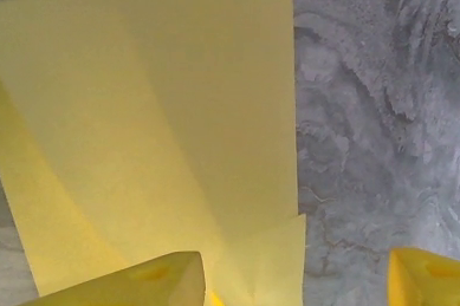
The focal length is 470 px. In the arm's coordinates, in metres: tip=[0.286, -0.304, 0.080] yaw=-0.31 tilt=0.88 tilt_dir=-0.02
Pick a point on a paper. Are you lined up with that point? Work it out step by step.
Paper: at (136, 104)
Spot straight below the gripper: (125, 188)
Error right in the picture ≈ 0.005 m
Error up in the picture ≈ 0.025 m
Picture right, in the arm's axes = (cos(yaw), sin(yaw)) = (cos(-0.31), sin(-0.31)) = (0.952, -0.305)
Picture up, in the arm's axes = (-sin(yaw), cos(yaw)) = (0.305, 0.952)
Move = error right × picture right + error up × picture up = 0.005 × (0.952, -0.305) + 0.025 × (0.305, 0.952) = (0.012, 0.022) m
Target = tip + move = (0.286, -0.304) + (0.012, 0.022) = (0.298, -0.282) m
Length of the move = √(0.012² + 0.022²) = 0.025 m
Lined up (within 0.02 m)? 0.025 ≥ 0.02, so no
